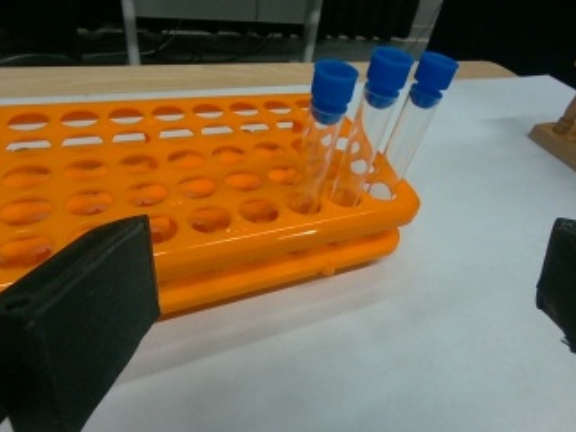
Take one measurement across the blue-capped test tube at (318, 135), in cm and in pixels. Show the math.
Actual size ≈ 1.4 cm
Endpoints: (302, 132), (335, 140)
Size in the image = √((335 − 302)² + (140 − 132)²) = 34 px
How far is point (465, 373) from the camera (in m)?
0.189
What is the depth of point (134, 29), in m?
1.430
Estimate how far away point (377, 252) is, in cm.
21.4
